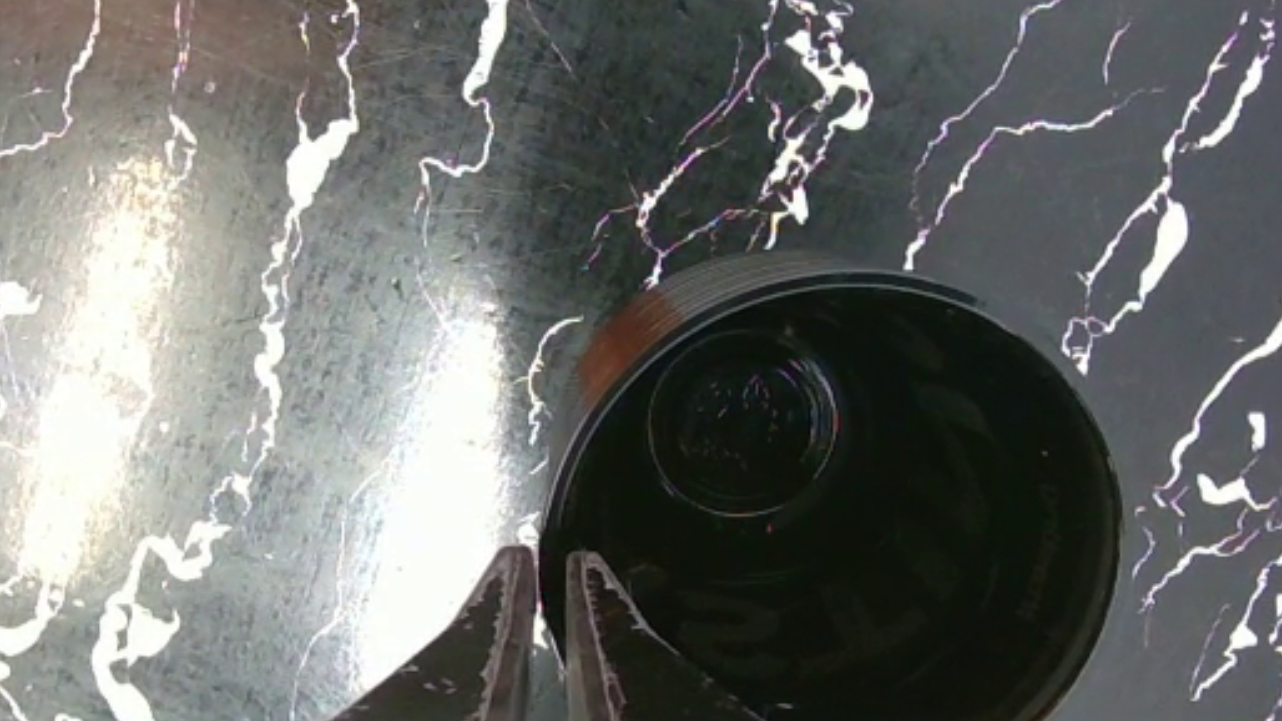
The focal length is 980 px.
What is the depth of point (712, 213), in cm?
27.6
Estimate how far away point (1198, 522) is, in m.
0.30
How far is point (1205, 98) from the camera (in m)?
0.27
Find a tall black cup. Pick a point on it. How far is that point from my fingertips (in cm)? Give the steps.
Where the fingertips would meet: at (546, 569), depth ≈ 14.9 cm
Tall black cup: at (844, 487), depth ≈ 23.4 cm
Ahead = object depth − fingertip depth = 23.4 − 14.9 = 8.5 cm
Right of the fingertips ≈ 7.0 cm
Down from the fingertips ≈ -0.9 cm
Total distance = √(ahead² + right² + down²) = √(8.5² + 7.0² + (-0.9)²) = 11.0 cm
